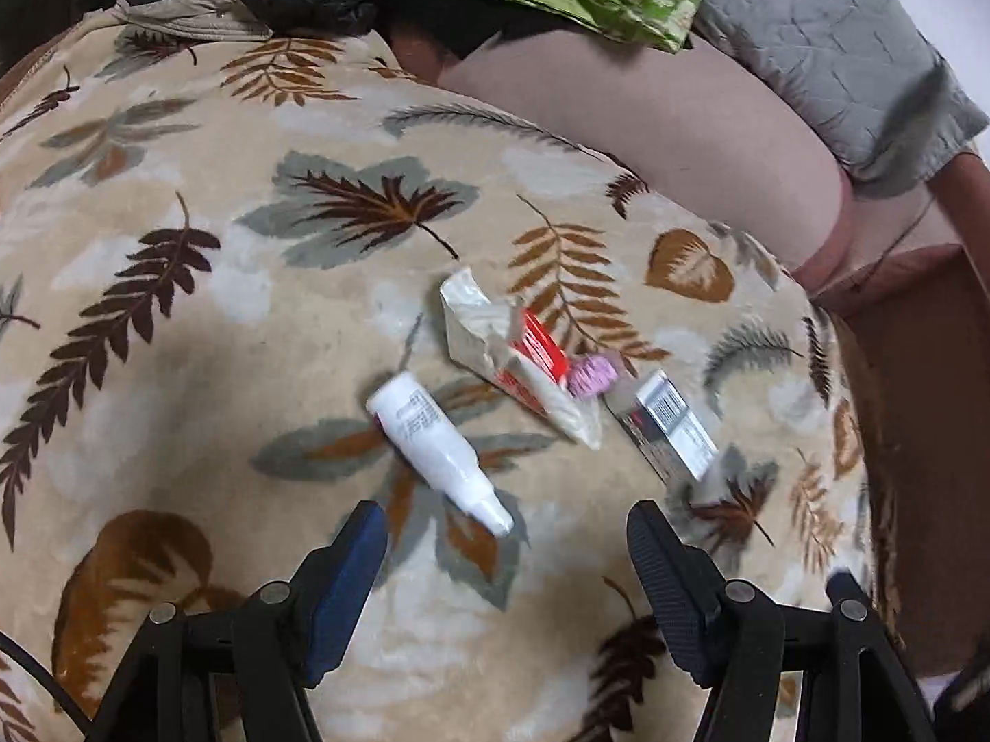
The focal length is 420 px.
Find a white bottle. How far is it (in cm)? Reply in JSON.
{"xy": [401, 406], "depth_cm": 20.0}
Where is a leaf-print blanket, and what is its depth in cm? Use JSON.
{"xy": [207, 245], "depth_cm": 19.8}
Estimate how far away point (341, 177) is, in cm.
26.1
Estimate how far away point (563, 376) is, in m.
0.262
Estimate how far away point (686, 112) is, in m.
0.396
